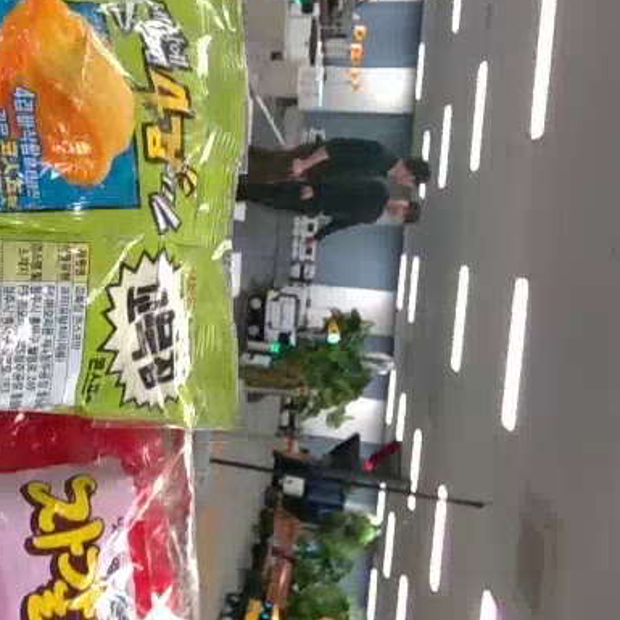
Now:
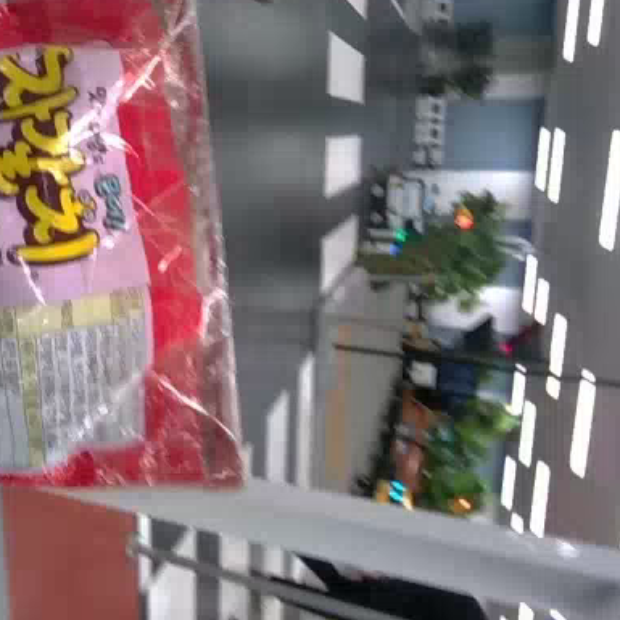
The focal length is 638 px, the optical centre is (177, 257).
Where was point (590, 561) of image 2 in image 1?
out of view
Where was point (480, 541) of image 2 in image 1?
out of view
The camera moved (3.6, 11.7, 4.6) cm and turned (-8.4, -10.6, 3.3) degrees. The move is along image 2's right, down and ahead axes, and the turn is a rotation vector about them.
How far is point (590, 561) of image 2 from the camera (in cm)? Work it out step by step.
Match in image 1: out of view, so can't triangulate
Depth ≈ 16.9 cm
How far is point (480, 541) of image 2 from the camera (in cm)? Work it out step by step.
Match in image 1: out of view, so can't triangulate
Depth ≈ 17.9 cm
